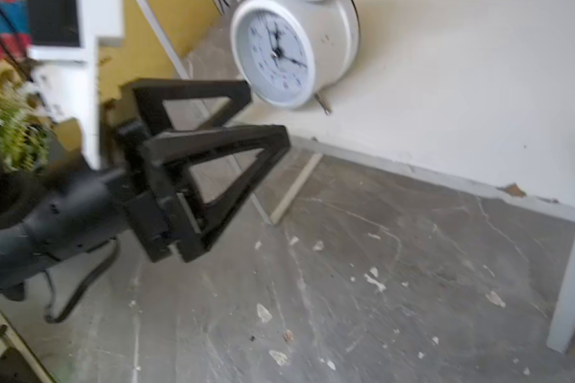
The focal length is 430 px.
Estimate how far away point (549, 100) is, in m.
0.253
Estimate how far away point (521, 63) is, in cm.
27.6
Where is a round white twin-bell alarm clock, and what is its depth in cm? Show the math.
Position in the image: (295, 20)
Endpoints: (231, 40), (357, 14)
Size in the image = √((357 - 231)² + (40 - 14)²) = 129 px
Real size ≈ 8.7 cm
Distance = focal length × real size / size in the image = 430 × 8.7 / 129 = 29.0 cm
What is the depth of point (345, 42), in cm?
29.5
